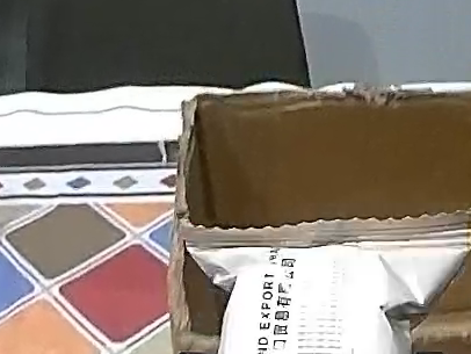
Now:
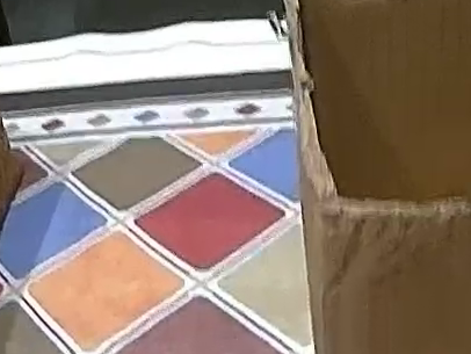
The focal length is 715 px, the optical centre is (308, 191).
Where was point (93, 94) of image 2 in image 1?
[30, 156]
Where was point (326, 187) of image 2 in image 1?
[182, 321]
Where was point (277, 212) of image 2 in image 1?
hidden
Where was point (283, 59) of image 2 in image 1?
hidden
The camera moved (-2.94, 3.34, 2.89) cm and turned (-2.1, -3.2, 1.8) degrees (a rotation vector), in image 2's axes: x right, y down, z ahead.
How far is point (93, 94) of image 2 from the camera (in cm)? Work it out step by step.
Same point in image 1: (30, 156)
Lens distortion: too large to triangulate
Depth ≈ 53.9 cm
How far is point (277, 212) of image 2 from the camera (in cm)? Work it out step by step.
Same point in image 1: hidden, so can't triangulate
Depth ≈ 41.2 cm
